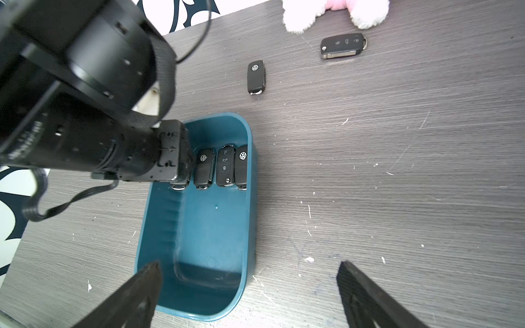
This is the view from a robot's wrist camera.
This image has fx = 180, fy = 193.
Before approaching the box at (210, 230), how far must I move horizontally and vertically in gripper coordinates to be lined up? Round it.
Left 3 in, down 5 in.
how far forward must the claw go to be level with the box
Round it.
6 in.
